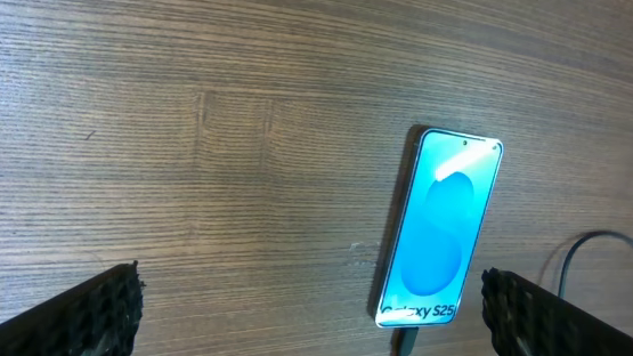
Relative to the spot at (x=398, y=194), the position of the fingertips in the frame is lower.
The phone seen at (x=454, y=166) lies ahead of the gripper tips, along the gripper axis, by 15 centimeters.
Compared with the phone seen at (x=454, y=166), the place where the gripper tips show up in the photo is lower.
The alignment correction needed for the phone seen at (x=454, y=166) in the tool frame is 9 centimeters right and 4 centimeters down.
